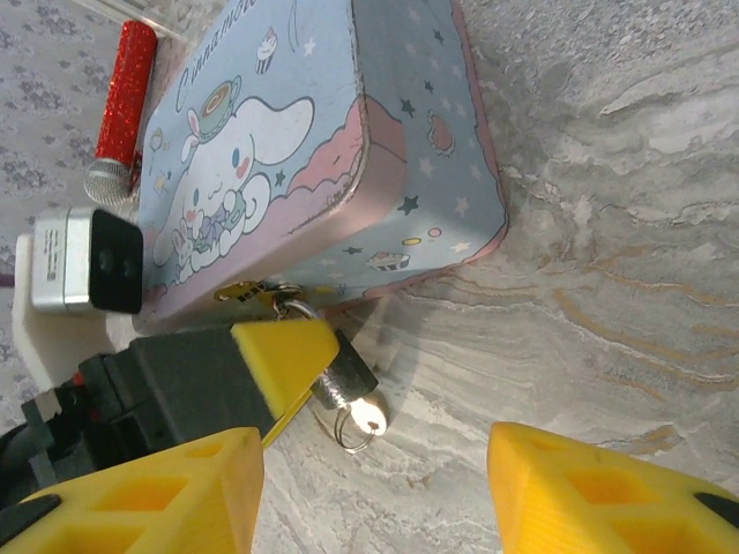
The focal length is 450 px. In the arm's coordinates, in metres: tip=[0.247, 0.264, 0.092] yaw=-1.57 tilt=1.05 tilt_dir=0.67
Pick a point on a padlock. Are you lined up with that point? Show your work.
Padlock: at (344, 380)
Going straight down, the gripper lands at: (550, 434)
Offset right in the picture ≈ -0.072 m
Offset up in the picture ≈ 0.021 m
Picture right, in the arm's axes = (cos(yaw), sin(yaw)) = (cos(-1.57), sin(-1.57)) = (0.001, -1.000)
Picture up, in the arm's axes = (-sin(yaw), cos(yaw)) = (1.000, 0.001)
Move = offset right · picture right + offset up · picture up = -0.072 · (0.001, -1.000) + 0.021 · (1.000, 0.001) = (0.021, 0.072) m
Goal = tip + move = (0.247, 0.264) + (0.021, 0.072) = (0.268, 0.336) m
Distance to move = √(0.021² + 0.072²) = 0.075 m
Lined up (within 0.02 m)? 0.075 ≥ 0.02, so no
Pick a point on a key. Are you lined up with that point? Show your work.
Key: at (367, 413)
Going straight down, the gripper lands at: (550, 434)
Offset right in the picture ≈ -0.076 m
Offset up in the picture ≈ 0.008 m
Picture right, in the arm's axes = (cos(yaw), sin(yaw)) = (cos(-1.57), sin(-1.57)) = (0.001, -1.000)
Picture up, in the arm's axes = (-sin(yaw), cos(yaw)) = (1.000, 0.001)
Move = offset right · picture right + offset up · picture up = -0.076 · (0.001, -1.000) + 0.008 · (1.000, 0.001) = (0.008, 0.076) m
Goal = tip + move = (0.247, 0.264) + (0.008, 0.076) = (0.255, 0.340) m
Distance to move = √(0.008² + 0.076²) = 0.076 m
Lined up (within 0.02 m)? 0.076 ≥ 0.02, so no
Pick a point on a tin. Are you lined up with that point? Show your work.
Tin: at (348, 137)
Going straight down, the gripper lands at: (550, 434)
Offset right in the picture ≈ -0.007 m
Offset up in the picture ≈ 0.077 m
Picture right, in the arm's axes = (cos(yaw), sin(yaw)) = (cos(-1.57), sin(-1.57)) = (0.001, -1.000)
Picture up, in the arm's axes = (-sin(yaw), cos(yaw)) = (1.000, 0.001)
Move = offset right · picture right + offset up · picture up = -0.007 · (0.001, -1.000) + 0.077 · (1.000, 0.001) = (0.077, 0.007) m
Goal = tip + move = (0.247, 0.264) + (0.077, 0.007) = (0.324, 0.271) m
Distance to move = √(0.077² + 0.007²) = 0.077 m
Lined up (within 0.02 m)? 0.077 ≥ 0.02, so no
